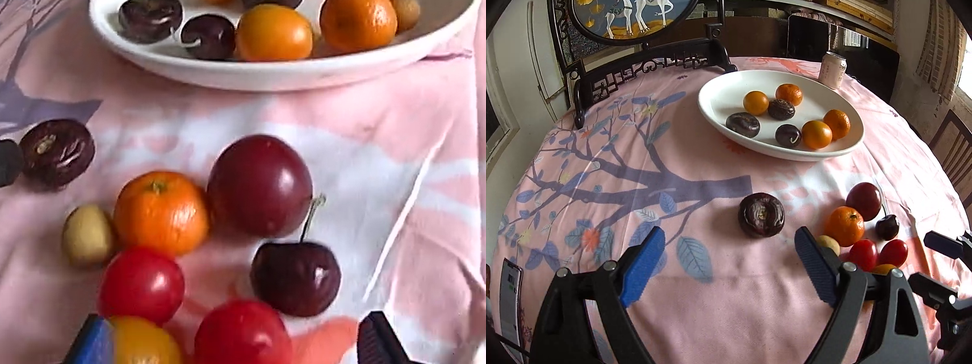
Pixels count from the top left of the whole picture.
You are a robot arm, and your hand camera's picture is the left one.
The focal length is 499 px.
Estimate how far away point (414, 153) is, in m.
0.216
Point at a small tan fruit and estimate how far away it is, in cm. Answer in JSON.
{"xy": [88, 236], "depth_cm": 18.7}
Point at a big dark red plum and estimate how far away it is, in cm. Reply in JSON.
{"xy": [260, 184], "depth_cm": 17.8}
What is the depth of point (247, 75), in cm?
22.3
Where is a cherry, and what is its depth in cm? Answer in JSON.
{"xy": [295, 277], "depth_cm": 15.9}
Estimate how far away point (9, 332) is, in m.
0.180
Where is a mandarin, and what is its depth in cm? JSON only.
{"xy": [161, 212], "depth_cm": 18.0}
